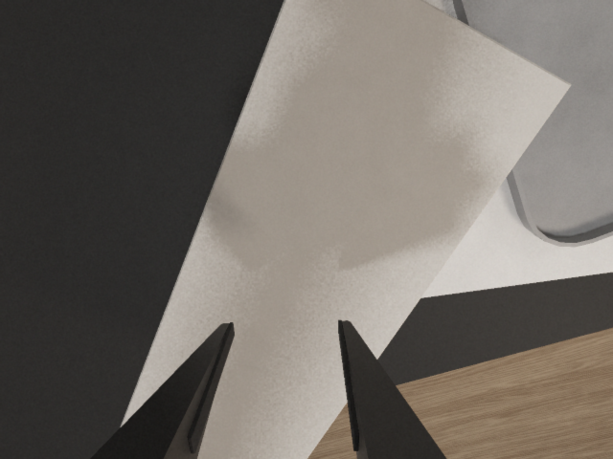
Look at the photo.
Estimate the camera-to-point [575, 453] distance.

Point [575, 453] sits about 118.7 centimeters away.

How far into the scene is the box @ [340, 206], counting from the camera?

Roughly 13.2 centimeters.

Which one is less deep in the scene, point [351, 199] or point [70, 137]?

Pretty sure it's point [351, 199].

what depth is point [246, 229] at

Around 13.8 centimeters.

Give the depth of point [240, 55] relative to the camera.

I'd estimate 19.3 centimeters.

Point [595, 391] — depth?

Approximately 109.0 centimeters.

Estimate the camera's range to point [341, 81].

The depth is 11.7 centimeters.

